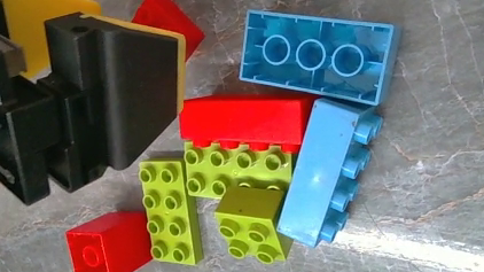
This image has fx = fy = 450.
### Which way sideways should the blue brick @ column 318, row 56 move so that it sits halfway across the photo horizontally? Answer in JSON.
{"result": "left"}

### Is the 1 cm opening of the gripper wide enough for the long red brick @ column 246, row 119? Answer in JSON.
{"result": false}

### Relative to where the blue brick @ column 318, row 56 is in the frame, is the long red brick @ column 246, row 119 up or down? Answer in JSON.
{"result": "down"}

